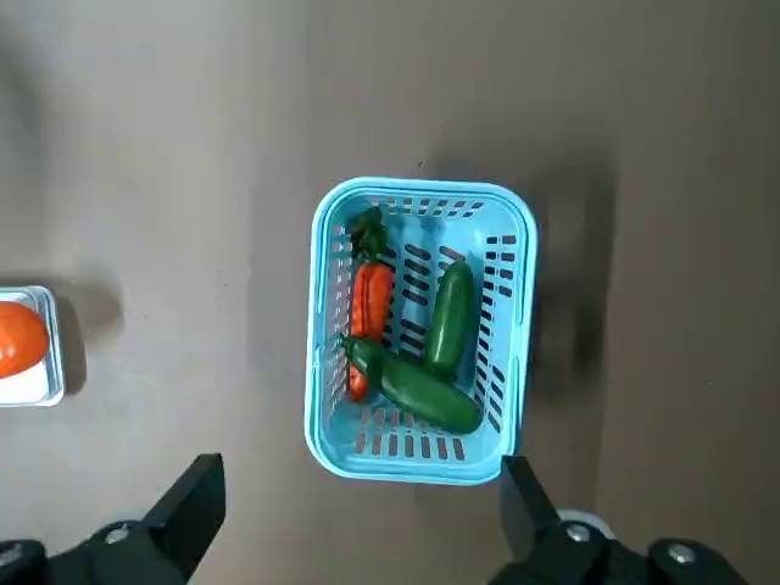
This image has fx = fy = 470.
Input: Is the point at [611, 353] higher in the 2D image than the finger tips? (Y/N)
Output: Y.
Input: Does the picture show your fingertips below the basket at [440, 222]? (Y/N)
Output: Y.
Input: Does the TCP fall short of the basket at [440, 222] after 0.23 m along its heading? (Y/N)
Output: Y
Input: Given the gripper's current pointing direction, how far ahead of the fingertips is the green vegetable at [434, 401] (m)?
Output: 0.34 m ahead.
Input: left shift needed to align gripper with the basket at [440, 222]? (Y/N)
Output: N
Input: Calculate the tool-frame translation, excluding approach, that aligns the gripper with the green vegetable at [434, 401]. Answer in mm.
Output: Go 53 mm to the right and 101 mm down.
